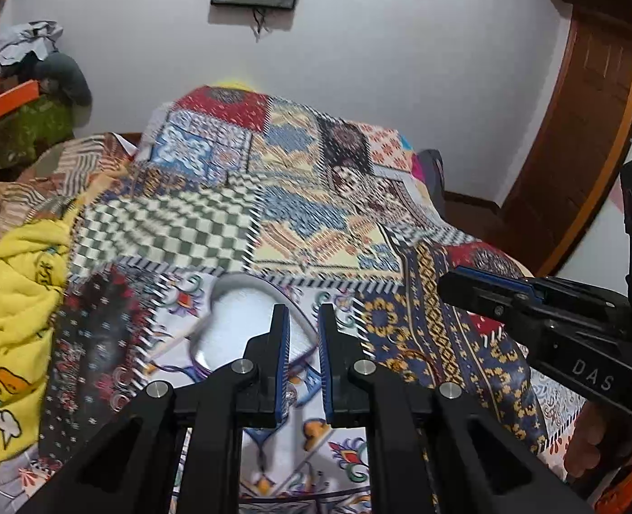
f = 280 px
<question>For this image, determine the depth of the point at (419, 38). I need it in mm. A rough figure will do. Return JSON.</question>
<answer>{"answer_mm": 1088}</answer>
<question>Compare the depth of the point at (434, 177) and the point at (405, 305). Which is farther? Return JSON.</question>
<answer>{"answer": "point at (434, 177)"}</answer>
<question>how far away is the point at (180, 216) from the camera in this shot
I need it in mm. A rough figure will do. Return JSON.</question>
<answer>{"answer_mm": 283}</answer>
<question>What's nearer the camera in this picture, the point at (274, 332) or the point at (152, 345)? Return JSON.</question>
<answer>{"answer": "point at (274, 332)"}</answer>
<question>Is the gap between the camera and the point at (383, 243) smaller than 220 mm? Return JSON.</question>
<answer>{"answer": false}</answer>
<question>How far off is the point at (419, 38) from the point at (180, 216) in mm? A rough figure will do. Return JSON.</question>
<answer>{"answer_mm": 1562}</answer>
